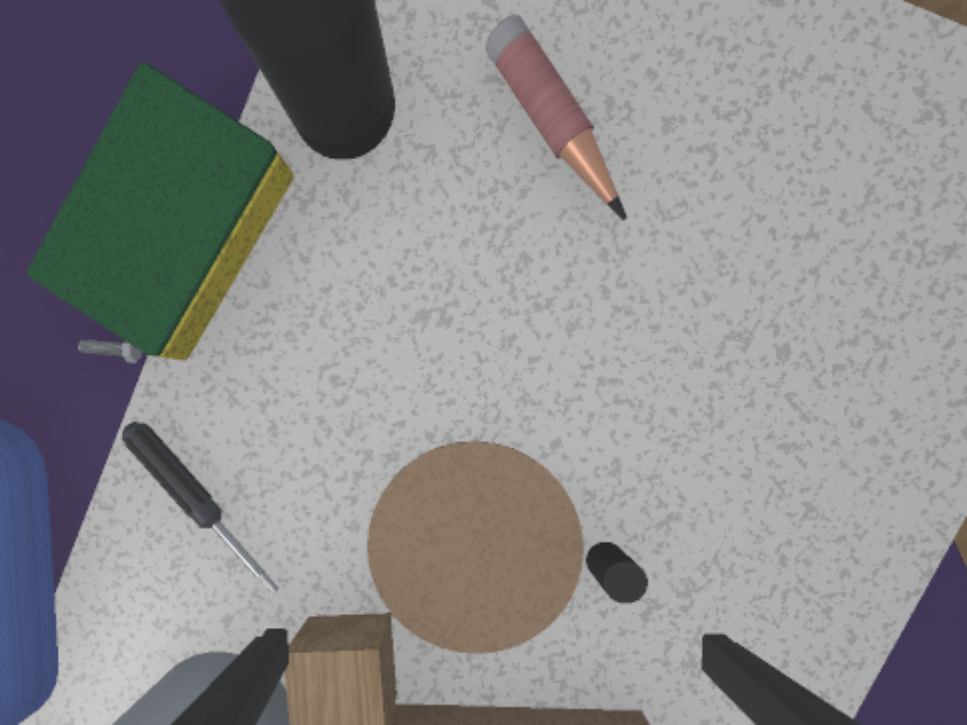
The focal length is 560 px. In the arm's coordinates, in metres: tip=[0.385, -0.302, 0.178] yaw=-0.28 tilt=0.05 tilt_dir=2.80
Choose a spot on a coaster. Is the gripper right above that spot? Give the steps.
Coaster: at (474, 547)
Where the gripper would land: (478, 537)
Offset right in the picture ≈ -0.002 m
Offset up in the picture ≈ -0.005 m
Picture right, in the arm's axes = (cos(yaw), sin(yaw)) = (cos(-0.28), sin(-0.28)) = (0.961, -0.276)
Picture up, in the arm's axes = (-sin(yaw), cos(yaw)) = (0.276, 0.961)
Move = offset right × picture right + offset up × picture up = -0.002 × (0.961, -0.276) + (-0.005) × (0.276, 0.961) = (-0.003, -0.004) m
Goal = tip + move = (0.385, -0.302) + (-0.003, -0.004) = (0.382, -0.306) m
Length of the move = √((-0.003)² + (-0.004)²) = 0.005 m
Lined up (within 0.02 m)? 0.005 < 0.02, so yes
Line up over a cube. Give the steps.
Cube: at (342, 679)
Where the gripper would land: (478, 537)
Offset right in the picture ≈ -0.053 m
Offset up in the picture ≈ -0.050 m
Picture right, in the arm's axes = (cos(yaw), sin(yaw)) = (cos(-0.28), sin(-0.28)) = (0.961, -0.276)
Picture up, in the arm's axes = (-sin(yaw), cos(yaw)) = (0.276, 0.961)
Move = offset right × picture right + offset up × picture up = -0.053 × (0.961, -0.276) + (-0.050) × (0.276, 0.961) = (-0.065, -0.033) m
Goal = tip + move = (0.385, -0.302) + (-0.065, -0.033) = (0.320, -0.335) m
Length of the move = √((-0.065)² + (-0.033)²) = 0.073 m
Already lined up (within 0.02 m)? 0.073 ≥ 0.02, so no
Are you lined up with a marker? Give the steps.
Marker: at (550, 105)
Where the gripper would land: (478, 537)
Offset right in the picture ≈ 0.026 m
Offset up in the picture ≈ 0.173 m
Picture right, in the arm's axes = (cos(yaw), sin(yaw)) = (cos(-0.28), sin(-0.28)) = (0.961, -0.276)
Picture up, in the arm's axes = (-sin(yaw), cos(yaw)) = (0.276, 0.961)
Move = offset right × picture right + offset up × picture up = 0.026 × (0.961, -0.276) + 0.173 × (0.276, 0.961) = (0.073, 0.159) m
Goal = tip + move = (0.385, -0.302) + (0.073, 0.159) = (0.458, -0.143) m
Length of the move = √(0.073² + 0.159²) = 0.175 m
Lined up (within 0.02 m)? 0.175 ≥ 0.02, so no
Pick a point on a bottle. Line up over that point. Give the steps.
Bottle: at (313, 45)
Where the gripper would land: (478, 537)
Offset right in the picture ≈ -0.051 m
Offset up in the picture ≈ 0.163 m
Picture right, in the arm's axes = (cos(yaw), sin(yaw)) = (cos(-0.28), sin(-0.28)) = (0.961, -0.276)
Picture up, in the arm's axes = (-sin(yaw), cos(yaw)) = (0.276, 0.961)
Move = offset right × picture right + offset up × picture up = -0.051 × (0.961, -0.276) + 0.163 × (0.276, 0.961) = (-0.004, 0.171) m
Goal = tip + move = (0.385, -0.302) + (-0.004, 0.171) = (0.381, -0.131) m
Length of the move = √((-0.004)² + 0.171²) = 0.171 m
Already lined up (within 0.02 m)? 0.171 ≥ 0.02, so no
